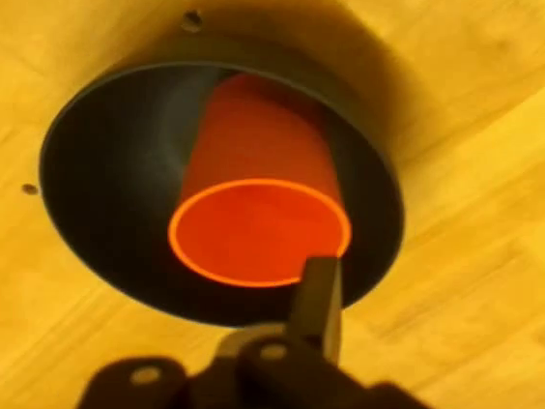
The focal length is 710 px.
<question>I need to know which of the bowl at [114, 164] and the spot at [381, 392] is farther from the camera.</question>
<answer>bowl at [114, 164]</answer>
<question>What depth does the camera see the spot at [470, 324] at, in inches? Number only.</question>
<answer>19.7</answer>
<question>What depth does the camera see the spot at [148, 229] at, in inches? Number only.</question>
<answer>16.6</answer>
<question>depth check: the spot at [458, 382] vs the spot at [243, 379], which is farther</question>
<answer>spot at [458, 382]</answer>
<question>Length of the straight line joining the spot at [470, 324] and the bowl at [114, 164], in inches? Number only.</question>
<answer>10.6</answer>
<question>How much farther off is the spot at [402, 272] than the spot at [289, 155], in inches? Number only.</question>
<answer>5.3</answer>
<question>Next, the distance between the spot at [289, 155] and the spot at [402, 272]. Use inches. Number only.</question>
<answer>6.7</answer>
